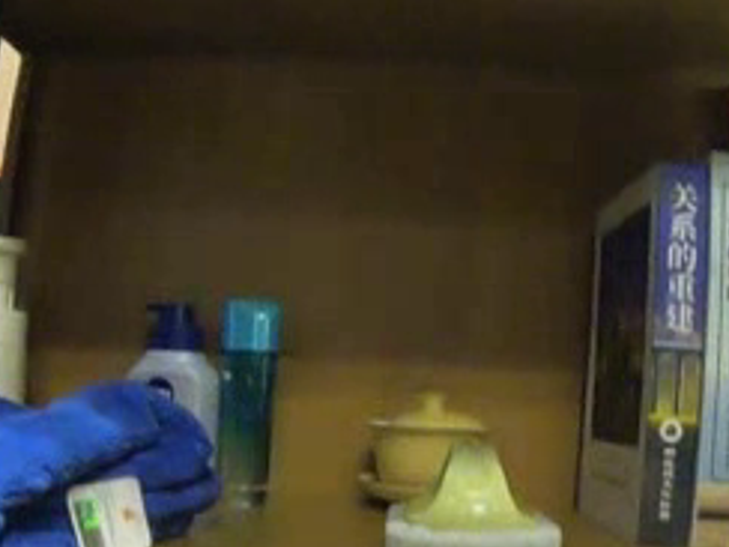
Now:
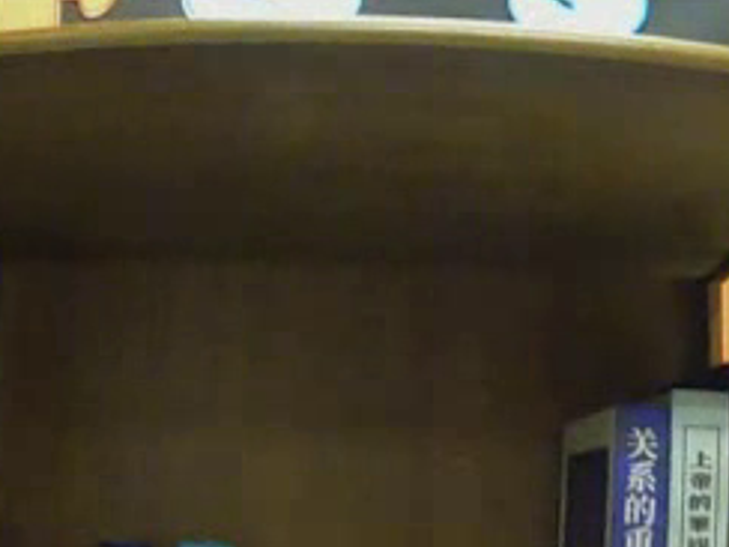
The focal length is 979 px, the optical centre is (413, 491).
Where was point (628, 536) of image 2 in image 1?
[671, 281]
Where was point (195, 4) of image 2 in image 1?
out of view
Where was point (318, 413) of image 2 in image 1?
[358, 202]
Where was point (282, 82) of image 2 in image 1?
out of view
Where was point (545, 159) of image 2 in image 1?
out of view
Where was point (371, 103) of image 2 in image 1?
out of view
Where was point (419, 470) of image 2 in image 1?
[456, 256]
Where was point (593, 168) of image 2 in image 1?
out of view
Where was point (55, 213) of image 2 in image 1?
out of view
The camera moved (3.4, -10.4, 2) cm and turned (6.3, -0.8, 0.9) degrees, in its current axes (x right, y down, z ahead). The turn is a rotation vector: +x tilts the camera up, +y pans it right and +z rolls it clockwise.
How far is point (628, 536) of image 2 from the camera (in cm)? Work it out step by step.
Same point in image 1: (671, 281)
Lens distortion: too large to triangulate
Depth ≈ 51.5 cm
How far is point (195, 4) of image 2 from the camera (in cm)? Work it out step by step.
Same point in image 1: out of view, so can't triangulate
Depth ≈ 108.1 cm
